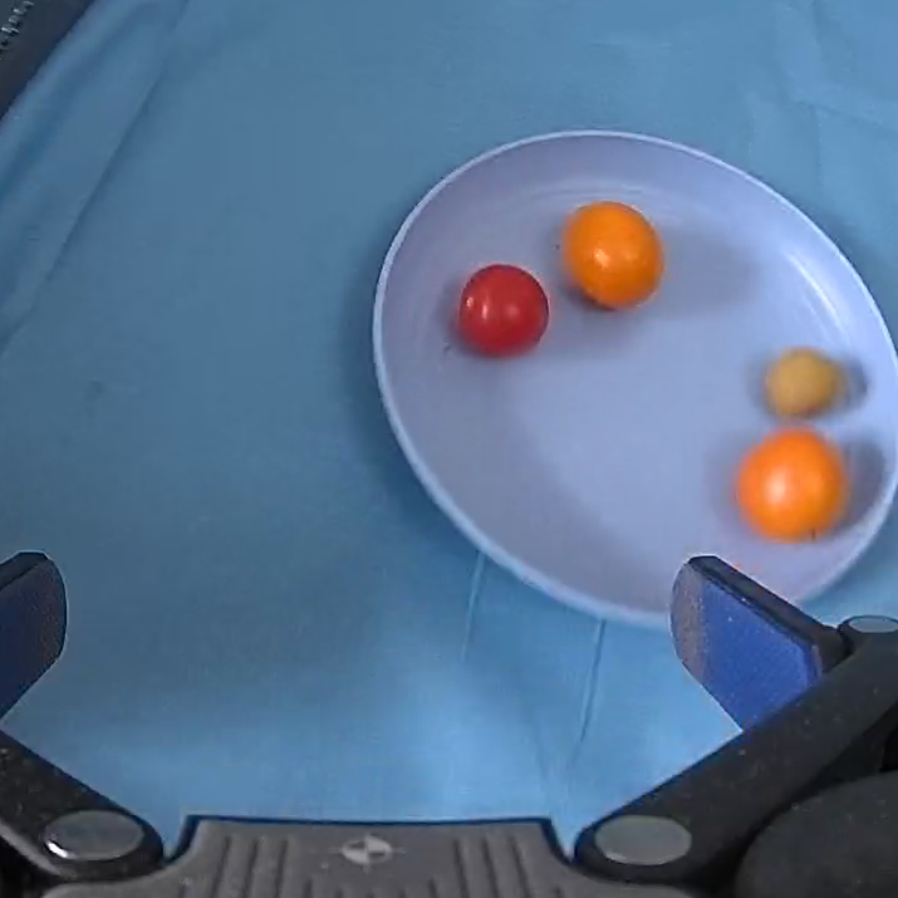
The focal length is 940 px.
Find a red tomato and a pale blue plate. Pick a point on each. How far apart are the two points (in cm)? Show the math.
Red tomato: at (501, 312), depth ≈ 30.5 cm
Pale blue plate: at (585, 460), depth ≈ 30.0 cm
Offset across the image ≈ 5.6 cm
Depth offset = 30.5 - 30.0 = 0.5 cm
Total distance = √(offset across the image² + depth offset²) = √(5.6² + 0.5²) = 5.6 cm
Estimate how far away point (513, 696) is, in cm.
25.9
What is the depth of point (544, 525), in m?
0.285
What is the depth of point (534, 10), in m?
0.416
